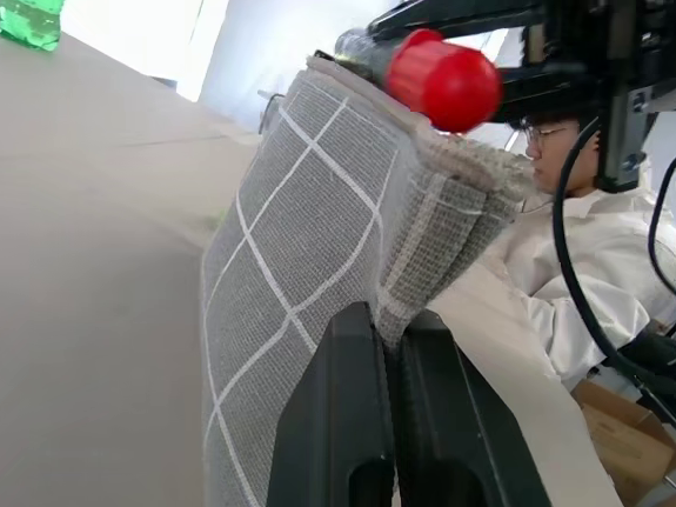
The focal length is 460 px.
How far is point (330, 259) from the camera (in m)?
0.124
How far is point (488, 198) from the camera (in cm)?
6.7
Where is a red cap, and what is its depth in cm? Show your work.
Position in the image: (446, 81)
Endpoints: (423, 113), (469, 48)
Apparent span = √((469 − 423)² + (113 − 48)²) = 80 px
True span ≈ 1.5 cm
Depth = focal length × true span ÷ apparent span = 460 × 1.5 ÷ 80 = 8.6 cm
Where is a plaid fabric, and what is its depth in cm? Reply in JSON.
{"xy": [362, 204], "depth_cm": 12.0}
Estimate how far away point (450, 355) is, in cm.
6.9
